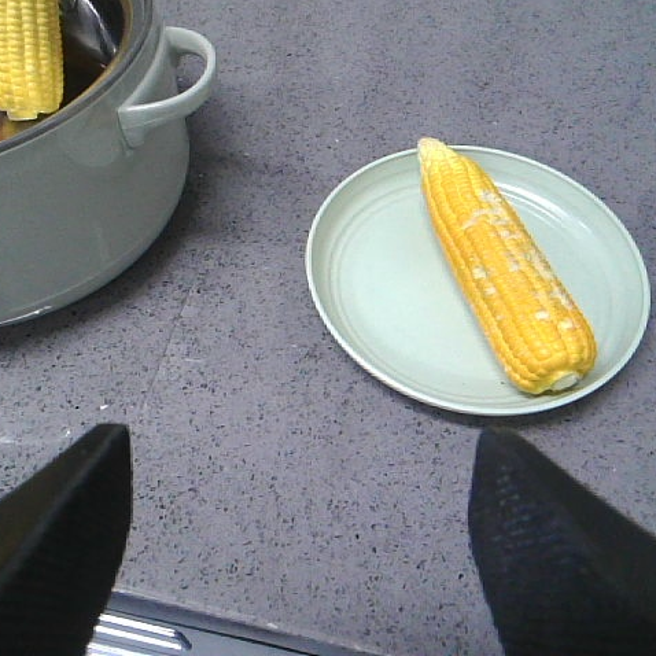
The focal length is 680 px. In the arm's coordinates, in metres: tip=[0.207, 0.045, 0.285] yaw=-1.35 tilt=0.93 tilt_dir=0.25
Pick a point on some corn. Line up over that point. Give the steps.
Corn: at (538, 334)
Spot straight below the gripper: (312, 638)
Gap right in the picture ≈ 0.113 m
Gap up in the picture ≈ 0.134 m
Picture right, in the arm's axes = (cos(yaw), sin(yaw)) = (cos(-1.35), sin(-1.35)) = (0.219, -0.976)
Picture up, in the arm's axes = (-sin(yaw), cos(yaw)) = (0.976, 0.219)
Move = gap right × picture right + gap up × picture up = 0.113 × (0.219, -0.976) + 0.134 × (0.976, 0.219) = (0.156, -0.081) m
Target = tip + move = (0.207, 0.045) + (0.156, -0.081) = (0.363, -0.036) m
Length of the move = √(0.156² + (-0.081)²) = 0.176 m
Lined up to begin with (within 0.02 m)? 0.176 ≥ 0.02, so no
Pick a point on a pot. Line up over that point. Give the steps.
Pot: at (2, 220)
Spot straight below the gripper: (312, 638)
Gap right in the picture ≈ -0.145 m
Gap up in the picture ≈ 0.164 m
Picture right, in the arm's axes = (cos(yaw), sin(yaw)) = (cos(-1.35), sin(-1.35)) = (0.219, -0.976)
Picture up, in the arm's axes = (-sin(yaw), cos(yaw)) = (0.976, 0.219)
Move = gap right × picture right + gap up × picture up = -0.145 × (0.219, -0.976) + 0.164 × (0.976, 0.219) = (0.128, 0.177) m
Target = tip + move = (0.207, 0.045) + (0.128, 0.177) = (0.335, 0.222) m
Length of the move = √(0.128² + 0.177²) = 0.218 m
Lined up to begin with (within 0.02 m)? 0.218 ≥ 0.02, so no
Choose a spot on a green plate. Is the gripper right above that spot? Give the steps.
Green plate: at (389, 302)
Spot straight below the gripper: (312, 638)
Gap right in the picture ≈ 0.044 m
Gap up in the picture ≈ 0.180 m
Picture right, in the arm's axes = (cos(yaw), sin(yaw)) = (cos(-1.35), sin(-1.35)) = (0.219, -0.976)
Picture up, in the arm's axes = (-sin(yaw), cos(yaw)) = (0.976, 0.219)
Move = gap right × picture right + gap up × picture up = 0.044 × (0.219, -0.976) + 0.180 × (0.976, 0.219) = (0.185, -0.004) m
Target = tip + move = (0.207, 0.045) + (0.185, -0.004) = (0.392, 0.041) m
Length of the move = √(0.185² + (-0.004)²) = 0.185 m
Lined up (within 0.02 m)? 0.185 ≥ 0.02, so no
